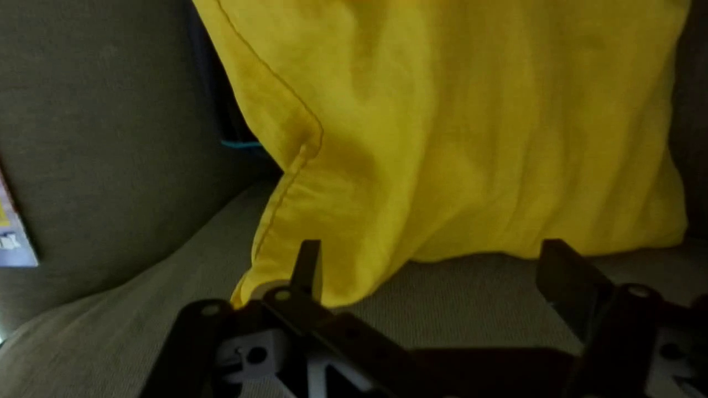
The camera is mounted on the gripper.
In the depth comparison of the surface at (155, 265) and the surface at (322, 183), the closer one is the surface at (322, 183).
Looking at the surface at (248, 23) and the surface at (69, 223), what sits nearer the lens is the surface at (248, 23).
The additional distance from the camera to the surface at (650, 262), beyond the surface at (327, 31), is 8.2cm.
